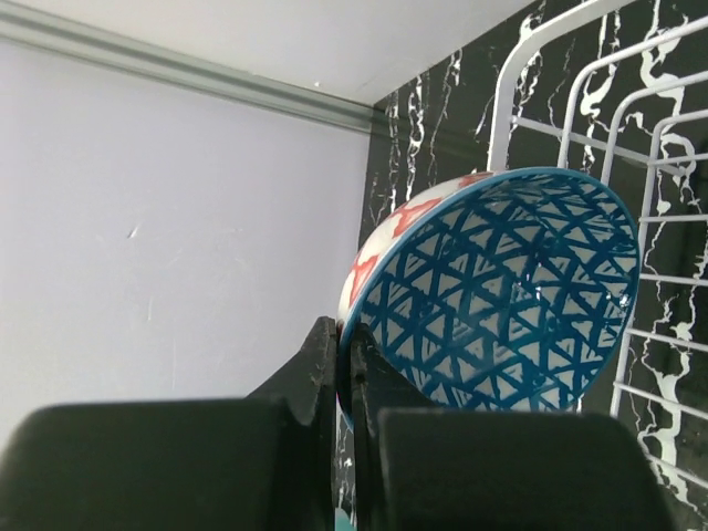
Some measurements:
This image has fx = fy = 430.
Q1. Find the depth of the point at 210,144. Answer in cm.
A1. 51.7

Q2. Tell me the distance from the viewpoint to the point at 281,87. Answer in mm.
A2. 533

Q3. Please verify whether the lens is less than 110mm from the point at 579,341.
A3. no

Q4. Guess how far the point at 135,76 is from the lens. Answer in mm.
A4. 478

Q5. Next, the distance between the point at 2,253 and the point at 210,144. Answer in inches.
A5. 9.6

